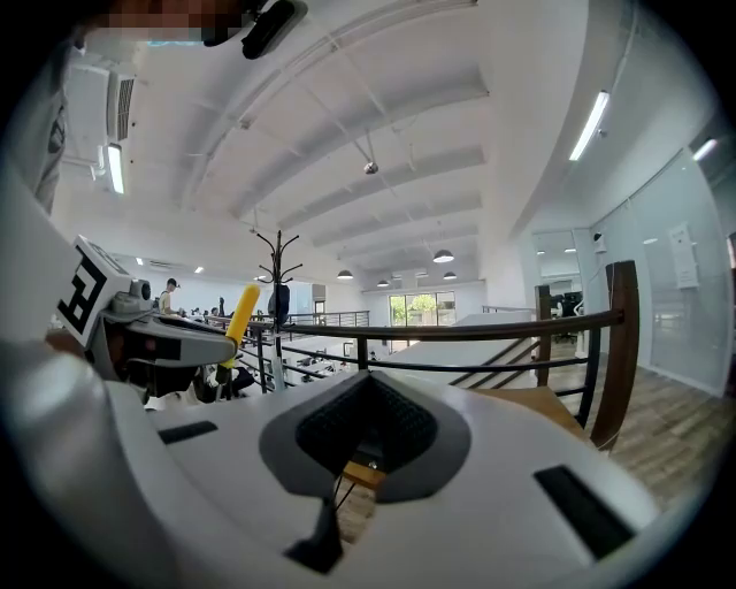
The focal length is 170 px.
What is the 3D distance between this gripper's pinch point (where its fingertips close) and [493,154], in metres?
3.590

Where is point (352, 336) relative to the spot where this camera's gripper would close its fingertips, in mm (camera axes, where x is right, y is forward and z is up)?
(-123, 1097, -293)

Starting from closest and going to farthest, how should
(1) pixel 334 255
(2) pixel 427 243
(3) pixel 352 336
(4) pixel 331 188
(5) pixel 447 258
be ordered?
(3) pixel 352 336 → (4) pixel 331 188 → (5) pixel 447 258 → (2) pixel 427 243 → (1) pixel 334 255

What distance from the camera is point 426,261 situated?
6.650 meters

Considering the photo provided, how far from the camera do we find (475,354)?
211.2 centimetres

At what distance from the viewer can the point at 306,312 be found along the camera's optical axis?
5.992m

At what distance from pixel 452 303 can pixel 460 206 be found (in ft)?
11.421

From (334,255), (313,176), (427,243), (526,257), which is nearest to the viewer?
(526,257)

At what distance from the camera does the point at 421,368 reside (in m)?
0.982

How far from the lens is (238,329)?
0.155 meters

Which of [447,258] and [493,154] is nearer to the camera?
[493,154]

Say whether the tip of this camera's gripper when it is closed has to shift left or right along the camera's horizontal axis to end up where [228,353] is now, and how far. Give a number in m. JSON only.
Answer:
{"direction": "left", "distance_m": 0.134}

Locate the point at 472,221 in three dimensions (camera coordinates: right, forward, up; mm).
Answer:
(3182, 4804, 2093)

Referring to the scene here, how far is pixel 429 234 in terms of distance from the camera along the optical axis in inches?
222.07

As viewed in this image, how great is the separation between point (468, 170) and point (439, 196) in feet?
3.386

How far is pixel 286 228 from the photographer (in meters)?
5.025

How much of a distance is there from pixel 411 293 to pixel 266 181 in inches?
230.82

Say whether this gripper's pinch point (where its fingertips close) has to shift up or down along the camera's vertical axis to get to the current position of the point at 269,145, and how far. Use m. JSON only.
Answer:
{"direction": "up", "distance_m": 2.621}

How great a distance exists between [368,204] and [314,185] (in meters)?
1.497

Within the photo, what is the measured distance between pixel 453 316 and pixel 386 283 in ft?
9.275

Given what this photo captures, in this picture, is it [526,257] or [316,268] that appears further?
[316,268]

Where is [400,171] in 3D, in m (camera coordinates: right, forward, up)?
(0.655, 3.351, 2.538)

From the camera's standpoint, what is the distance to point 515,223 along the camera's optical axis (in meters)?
2.004

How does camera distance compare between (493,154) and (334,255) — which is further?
(334,255)

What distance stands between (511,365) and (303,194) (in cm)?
485.0

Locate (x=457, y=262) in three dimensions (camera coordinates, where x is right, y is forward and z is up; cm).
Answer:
(332.8, 624.4, 96.9)

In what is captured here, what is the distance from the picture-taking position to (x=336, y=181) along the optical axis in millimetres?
3554
